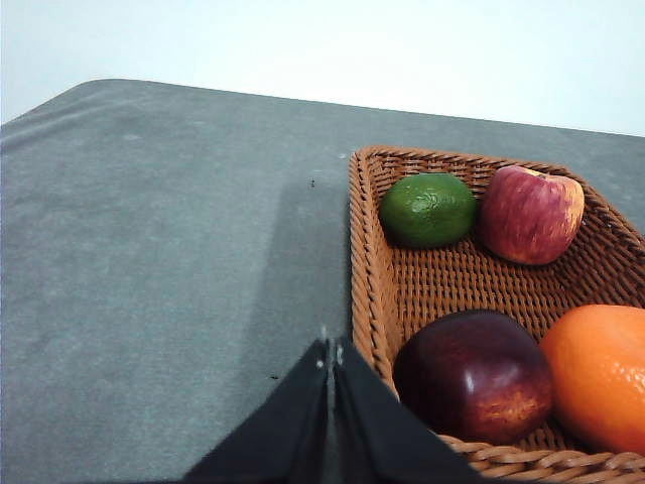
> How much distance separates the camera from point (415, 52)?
66.9 centimetres
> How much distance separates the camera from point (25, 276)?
30.7 centimetres
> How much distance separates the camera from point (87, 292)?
30.1 centimetres
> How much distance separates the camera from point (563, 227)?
32.5 centimetres
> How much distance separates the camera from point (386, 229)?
35.1 centimetres
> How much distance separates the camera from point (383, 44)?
66.3 centimetres
